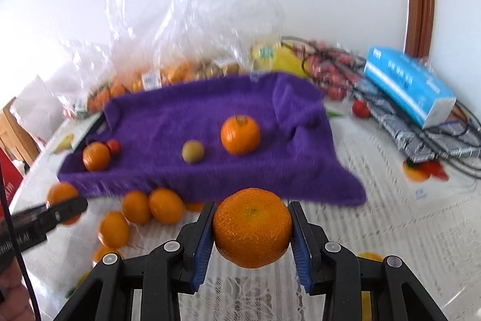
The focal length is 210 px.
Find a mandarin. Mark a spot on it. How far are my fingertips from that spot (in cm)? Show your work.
Where the fingertips would meet: pixel (254, 211), depth: about 12.9 cm
Mandarin: pixel (253, 227), depth: about 9.1 cm
Forward = object depth - fingertip depth = 9.1 - 12.9 = -3.8 cm
Right of the fingertips: about -0.1 cm
Down from the fingertips: about -0.3 cm
Straight-line distance = sqrt(forward^2 + right^2 + down^2) = sqrt((-3.8)^2 + (-0.1)^2 + (-0.3)^2) = 3.8 cm
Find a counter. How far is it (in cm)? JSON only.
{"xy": [403, 228], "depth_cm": 15.4}
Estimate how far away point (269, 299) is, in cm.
13.2
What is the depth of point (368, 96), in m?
0.282
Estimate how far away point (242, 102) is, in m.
0.328
